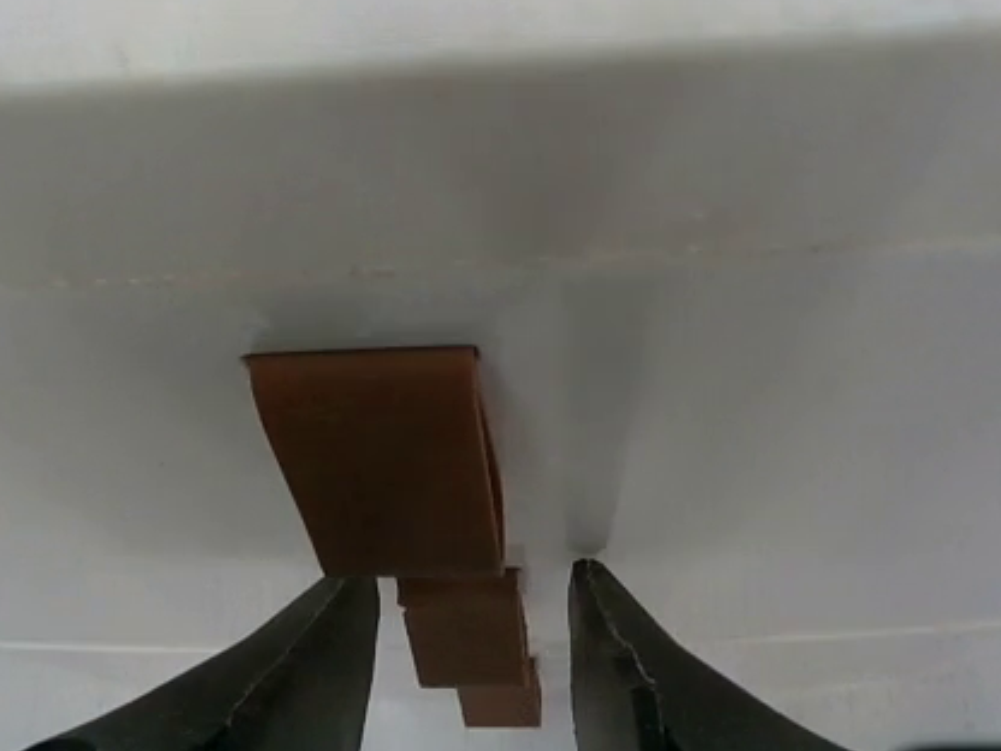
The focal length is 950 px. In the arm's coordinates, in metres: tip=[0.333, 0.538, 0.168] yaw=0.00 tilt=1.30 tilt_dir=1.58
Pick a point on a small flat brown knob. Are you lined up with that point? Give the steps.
Small flat brown knob: at (378, 463)
Spot straight below the gripper: (471, 581)
Gap right in the picture ≈ -0.004 m
Gap up in the picture ≈ -0.005 m, ignoring height (the point only appears above the landing spot because of the viewpoint)
Picture right, in the arm's axes = (cos(yaw), sin(yaw)) = (cos(0.00), sin(0.00)) = (1.000, 0.000)
Picture up, in the arm's axes = (-sin(yaw), cos(yaw)) = (0.000, 1.000)
Move = gap right · picture right + gap up · picture up = -0.004 · (1.000, 0.000) + (-0.005) · (0.000, 1.000) = (-0.004, -0.005) m
Goal = tip + move = (0.333, 0.538) + (-0.004, -0.005) = (0.329, 0.533) m
Length of the move = √((-0.004)² + (-0.005)²) = 0.006 m
Lined up (within 0.02 m)? 0.006 < 0.02, so yes
